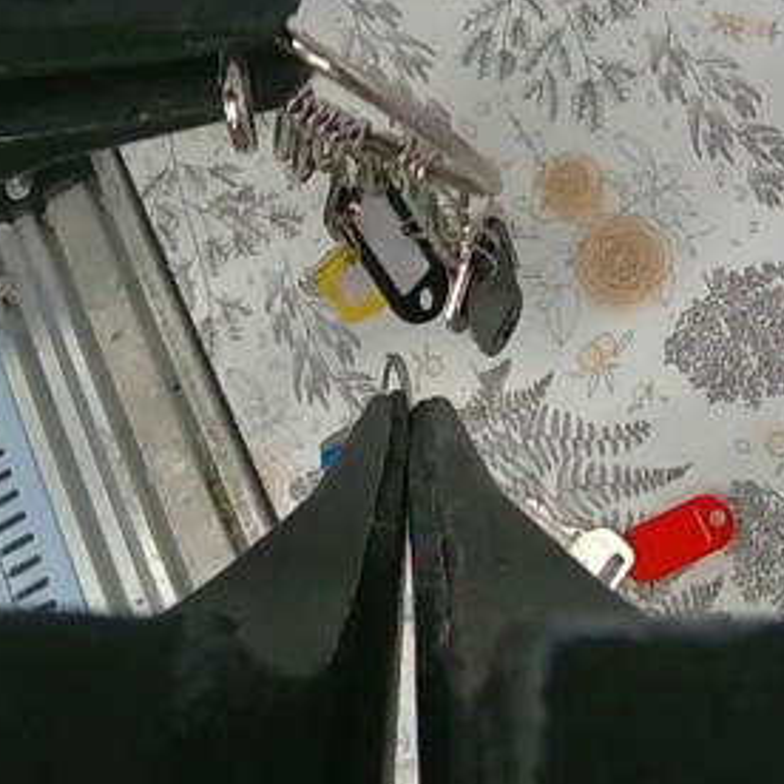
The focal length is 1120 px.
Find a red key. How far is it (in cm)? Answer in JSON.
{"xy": [697, 529], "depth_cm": 42.6}
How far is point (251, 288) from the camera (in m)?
0.51
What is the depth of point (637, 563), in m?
0.43
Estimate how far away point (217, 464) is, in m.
0.49
